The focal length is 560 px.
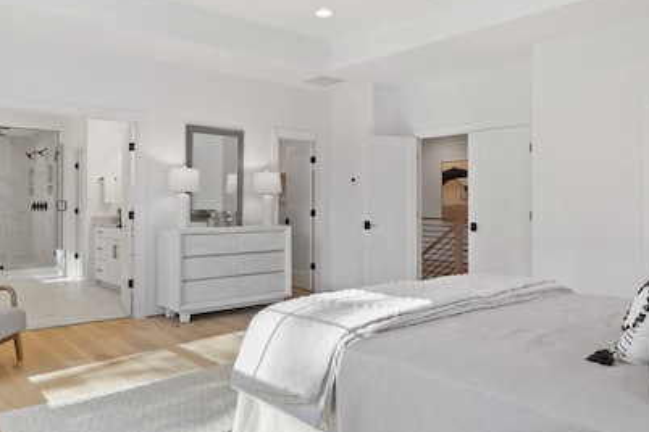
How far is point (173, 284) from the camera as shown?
5127 mm

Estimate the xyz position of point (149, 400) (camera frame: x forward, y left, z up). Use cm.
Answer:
(306, 97, -102)

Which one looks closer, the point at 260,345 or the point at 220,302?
the point at 260,345

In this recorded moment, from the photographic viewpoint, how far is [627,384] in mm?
1482

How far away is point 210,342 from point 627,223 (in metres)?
3.37

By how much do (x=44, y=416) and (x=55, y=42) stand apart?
10.8 ft

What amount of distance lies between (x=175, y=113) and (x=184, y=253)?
143 centimetres

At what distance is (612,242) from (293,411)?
355 cm

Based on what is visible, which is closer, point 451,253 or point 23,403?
point 23,403

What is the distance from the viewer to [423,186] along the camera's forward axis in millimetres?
8999

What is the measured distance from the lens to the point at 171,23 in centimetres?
464

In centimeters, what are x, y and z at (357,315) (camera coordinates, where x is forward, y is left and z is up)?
(210, -12, -37)

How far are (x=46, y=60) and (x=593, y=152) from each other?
182 inches

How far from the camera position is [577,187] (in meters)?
4.76

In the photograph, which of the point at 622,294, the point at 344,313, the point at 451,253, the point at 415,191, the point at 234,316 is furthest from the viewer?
the point at 451,253

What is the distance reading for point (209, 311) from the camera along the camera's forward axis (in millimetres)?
5509

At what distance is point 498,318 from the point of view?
227cm

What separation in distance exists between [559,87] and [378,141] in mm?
2085

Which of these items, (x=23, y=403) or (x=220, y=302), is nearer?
(x=23, y=403)

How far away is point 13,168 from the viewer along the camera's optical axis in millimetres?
9461

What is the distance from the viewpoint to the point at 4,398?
3.06 meters

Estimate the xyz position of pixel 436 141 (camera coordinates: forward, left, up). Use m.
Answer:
(8.85, -1.73, 1.16)

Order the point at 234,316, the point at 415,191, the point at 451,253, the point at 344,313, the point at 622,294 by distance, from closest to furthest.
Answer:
the point at 344,313 → the point at 622,294 → the point at 234,316 → the point at 415,191 → the point at 451,253
